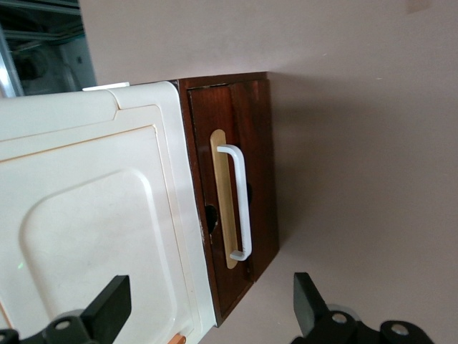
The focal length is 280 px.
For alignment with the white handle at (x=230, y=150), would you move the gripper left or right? Pretty sure it's right.
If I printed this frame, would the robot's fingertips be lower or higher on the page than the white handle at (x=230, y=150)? In the frame, the robot's fingertips appear lower than the white handle at (x=230, y=150).
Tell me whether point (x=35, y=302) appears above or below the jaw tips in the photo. Point (x=35, y=302) appears below the jaw tips in the photo.
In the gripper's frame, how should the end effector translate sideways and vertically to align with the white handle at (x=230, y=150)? It's 12 millimetres to the right and 53 millimetres up in the gripper's frame.
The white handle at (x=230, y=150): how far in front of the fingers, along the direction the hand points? About 193 millimetres, forward only.
